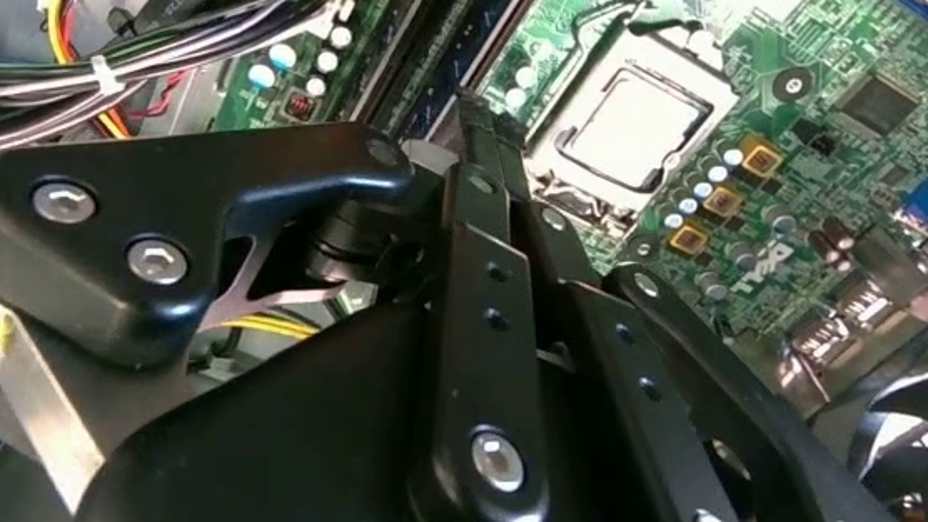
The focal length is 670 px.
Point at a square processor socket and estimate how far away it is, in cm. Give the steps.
Position in the image: (646, 105)
Edge pixels: (564, 194), (690, 53)
Span in the image = √((690 − 564)² + (194 − 53)²) = 189 px
True span ≈ 5.9 cm
Distance = focal length × true span ÷ span in the image = 670 × 5.9 ÷ 189 = 20.9 cm
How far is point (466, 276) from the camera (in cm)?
8.8
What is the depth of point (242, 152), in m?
0.096
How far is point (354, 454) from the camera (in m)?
0.064
